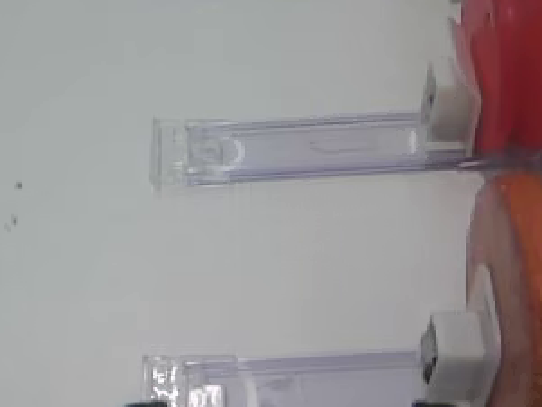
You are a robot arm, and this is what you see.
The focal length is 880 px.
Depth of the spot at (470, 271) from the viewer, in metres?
Somewhere near 0.33 metres.
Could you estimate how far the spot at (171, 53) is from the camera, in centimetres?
Estimated at 46 centimetres.
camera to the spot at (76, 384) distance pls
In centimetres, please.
Around 35 centimetres.
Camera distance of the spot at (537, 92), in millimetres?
Close to 358 millimetres.
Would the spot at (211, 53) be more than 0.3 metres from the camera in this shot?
yes
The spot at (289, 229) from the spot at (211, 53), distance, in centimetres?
Straight line: 12 centimetres.
